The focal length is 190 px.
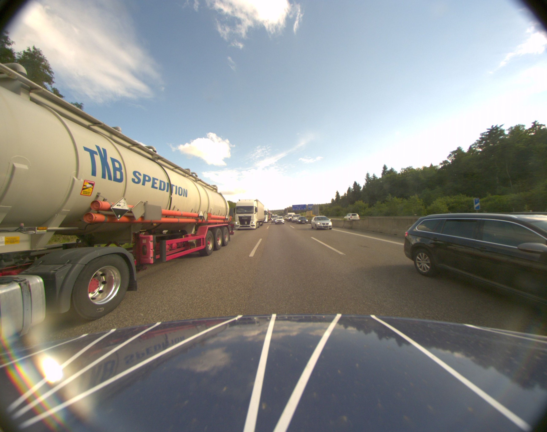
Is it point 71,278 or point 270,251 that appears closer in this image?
point 71,278

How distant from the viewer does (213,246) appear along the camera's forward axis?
28.0 feet

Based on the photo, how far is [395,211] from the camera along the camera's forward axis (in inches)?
1895

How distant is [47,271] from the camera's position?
2.75 metres

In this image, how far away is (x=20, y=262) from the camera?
8.95 feet

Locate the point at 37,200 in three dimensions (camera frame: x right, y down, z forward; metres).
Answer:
(-3.10, -0.23, 2.51)

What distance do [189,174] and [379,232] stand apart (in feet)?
45.8

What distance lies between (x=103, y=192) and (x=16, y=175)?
1.12 m

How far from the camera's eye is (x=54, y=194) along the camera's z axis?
2.68 m

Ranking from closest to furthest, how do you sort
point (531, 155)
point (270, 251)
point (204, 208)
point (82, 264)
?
point (82, 264) → point (204, 208) → point (270, 251) → point (531, 155)

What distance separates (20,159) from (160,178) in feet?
9.91

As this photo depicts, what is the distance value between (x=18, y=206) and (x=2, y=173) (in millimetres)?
404

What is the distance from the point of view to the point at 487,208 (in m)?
32.4

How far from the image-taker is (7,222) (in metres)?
2.33

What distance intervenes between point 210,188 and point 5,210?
810 cm

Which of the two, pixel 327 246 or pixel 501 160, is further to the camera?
pixel 501 160

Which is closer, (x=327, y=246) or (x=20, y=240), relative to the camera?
(x=20, y=240)

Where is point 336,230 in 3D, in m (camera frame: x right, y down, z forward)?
(6.45, 1.24, 19.92)

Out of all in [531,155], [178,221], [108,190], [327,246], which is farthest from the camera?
[531,155]

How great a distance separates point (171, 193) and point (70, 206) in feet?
8.87

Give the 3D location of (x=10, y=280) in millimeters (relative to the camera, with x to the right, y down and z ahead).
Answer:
(-3543, 837, 2579)

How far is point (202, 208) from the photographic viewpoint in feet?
25.7

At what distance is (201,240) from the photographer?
7.11m
